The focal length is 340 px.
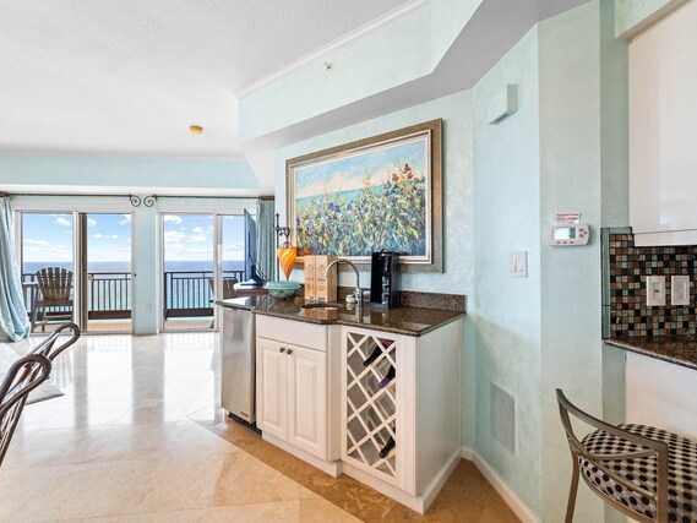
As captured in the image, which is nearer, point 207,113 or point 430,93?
point 430,93

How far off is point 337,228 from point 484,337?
1.36 meters

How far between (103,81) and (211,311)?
4772 mm

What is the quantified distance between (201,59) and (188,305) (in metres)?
5.36

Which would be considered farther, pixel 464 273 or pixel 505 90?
pixel 464 273

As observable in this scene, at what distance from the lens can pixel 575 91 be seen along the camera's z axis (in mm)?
1445

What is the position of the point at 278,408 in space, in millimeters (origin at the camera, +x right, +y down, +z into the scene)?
(-445, 930, 2139)

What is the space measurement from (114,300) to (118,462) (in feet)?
17.9

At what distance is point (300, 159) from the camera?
2958 mm

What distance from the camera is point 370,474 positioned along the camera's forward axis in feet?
5.95

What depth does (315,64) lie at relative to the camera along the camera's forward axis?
7.89 feet

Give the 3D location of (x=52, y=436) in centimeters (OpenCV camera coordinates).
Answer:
(-206, 122, 232)

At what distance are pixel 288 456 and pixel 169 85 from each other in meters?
2.93

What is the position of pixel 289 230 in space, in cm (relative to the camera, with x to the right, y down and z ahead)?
(-54, -28, 308)

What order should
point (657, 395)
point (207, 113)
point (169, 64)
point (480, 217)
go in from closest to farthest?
point (657, 395), point (480, 217), point (169, 64), point (207, 113)

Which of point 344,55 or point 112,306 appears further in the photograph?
point 112,306

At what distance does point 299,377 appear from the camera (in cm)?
200

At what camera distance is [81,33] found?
2092mm

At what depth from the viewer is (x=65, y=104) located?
309 cm

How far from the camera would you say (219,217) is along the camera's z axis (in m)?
5.67

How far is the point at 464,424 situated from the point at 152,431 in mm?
2158

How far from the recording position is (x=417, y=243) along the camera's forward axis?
89.5 inches

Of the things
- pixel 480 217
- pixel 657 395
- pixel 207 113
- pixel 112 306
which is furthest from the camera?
pixel 112 306
